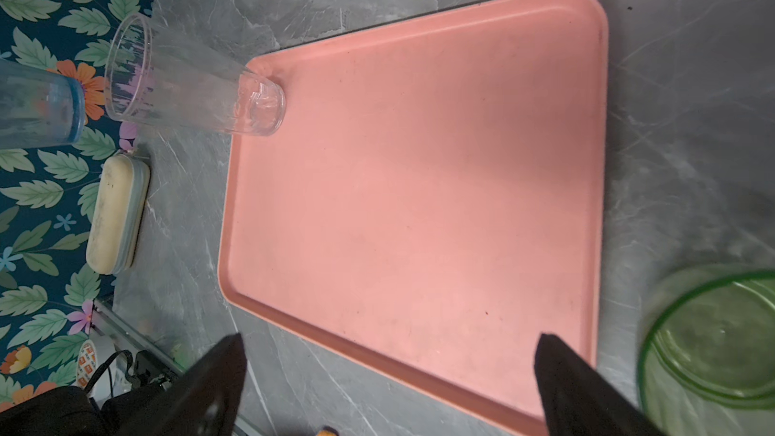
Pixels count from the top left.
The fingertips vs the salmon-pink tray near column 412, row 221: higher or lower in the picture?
The fingertips are lower in the picture.
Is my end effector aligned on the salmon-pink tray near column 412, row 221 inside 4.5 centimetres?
No.
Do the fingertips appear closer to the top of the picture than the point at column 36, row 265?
No.
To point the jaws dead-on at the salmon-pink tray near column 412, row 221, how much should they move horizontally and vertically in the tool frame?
Move 0.025 metres right and 0.066 metres down.
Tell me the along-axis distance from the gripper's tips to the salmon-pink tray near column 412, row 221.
0.157 metres from the fingertips.
